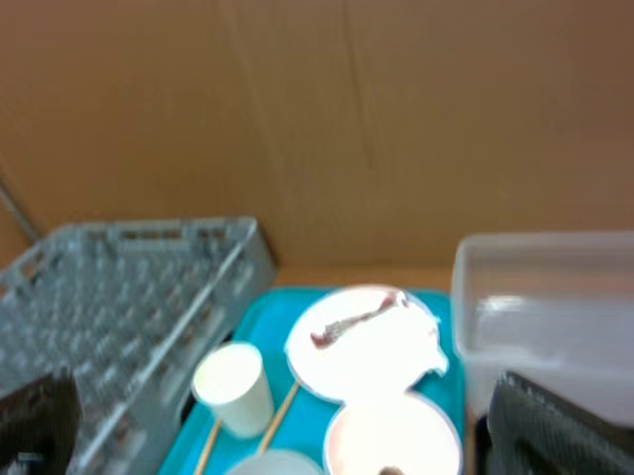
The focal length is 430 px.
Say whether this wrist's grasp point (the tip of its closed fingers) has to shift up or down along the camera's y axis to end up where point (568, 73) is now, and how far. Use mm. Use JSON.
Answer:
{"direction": "up", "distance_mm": 207}

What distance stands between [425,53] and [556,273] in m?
0.294

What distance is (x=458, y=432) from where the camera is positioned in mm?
431

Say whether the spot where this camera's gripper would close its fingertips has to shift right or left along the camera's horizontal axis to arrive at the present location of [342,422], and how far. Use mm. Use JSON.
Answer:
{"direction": "right", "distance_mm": 33}

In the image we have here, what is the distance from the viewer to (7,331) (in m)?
0.703

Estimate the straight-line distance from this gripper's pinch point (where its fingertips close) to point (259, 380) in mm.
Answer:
370

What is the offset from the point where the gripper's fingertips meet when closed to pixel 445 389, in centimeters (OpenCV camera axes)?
(14.8, 13.3, 38.6)

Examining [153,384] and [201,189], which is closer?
[153,384]

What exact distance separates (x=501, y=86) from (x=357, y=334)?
0.342 meters

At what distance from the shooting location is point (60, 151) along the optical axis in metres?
0.772

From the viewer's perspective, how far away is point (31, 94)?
70.7cm

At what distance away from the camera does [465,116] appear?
52.5 cm

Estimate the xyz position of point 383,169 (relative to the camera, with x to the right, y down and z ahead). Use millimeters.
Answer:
(90, -93, 597)

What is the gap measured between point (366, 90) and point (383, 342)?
316 mm

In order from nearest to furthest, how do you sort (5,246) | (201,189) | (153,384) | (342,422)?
(342,422), (153,384), (201,189), (5,246)

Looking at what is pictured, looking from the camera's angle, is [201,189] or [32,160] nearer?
[201,189]

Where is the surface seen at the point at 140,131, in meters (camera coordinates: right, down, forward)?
(-0.289, -0.174, 0.679)

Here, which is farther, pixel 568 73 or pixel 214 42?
pixel 214 42

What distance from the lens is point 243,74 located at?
56.7cm

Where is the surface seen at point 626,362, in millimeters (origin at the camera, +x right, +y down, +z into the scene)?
(315, 128, 461)

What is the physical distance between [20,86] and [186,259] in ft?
1.369

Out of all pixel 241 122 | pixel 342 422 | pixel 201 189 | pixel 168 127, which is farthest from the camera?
pixel 201 189

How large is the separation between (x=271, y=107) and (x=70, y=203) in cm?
54.5

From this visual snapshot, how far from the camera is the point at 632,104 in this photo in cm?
47.0

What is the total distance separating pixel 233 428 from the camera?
0.462 meters

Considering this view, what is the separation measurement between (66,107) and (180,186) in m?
0.235

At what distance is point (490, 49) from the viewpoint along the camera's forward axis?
47.4cm
